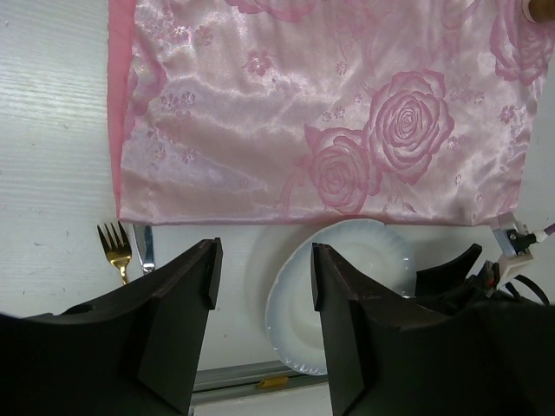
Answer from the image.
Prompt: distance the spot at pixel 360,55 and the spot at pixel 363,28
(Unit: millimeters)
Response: 28 millimetres

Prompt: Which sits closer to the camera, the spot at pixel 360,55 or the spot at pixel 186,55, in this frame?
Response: the spot at pixel 186,55

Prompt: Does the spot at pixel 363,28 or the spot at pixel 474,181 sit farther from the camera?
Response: the spot at pixel 474,181

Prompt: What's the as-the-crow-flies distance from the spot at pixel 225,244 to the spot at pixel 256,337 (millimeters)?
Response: 135 millimetres

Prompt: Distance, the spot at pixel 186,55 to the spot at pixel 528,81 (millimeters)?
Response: 463 millimetres

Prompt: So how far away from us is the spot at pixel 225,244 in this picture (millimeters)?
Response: 375 millimetres

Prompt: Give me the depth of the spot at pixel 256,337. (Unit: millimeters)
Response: 425 millimetres

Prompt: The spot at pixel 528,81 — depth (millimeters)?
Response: 469 millimetres

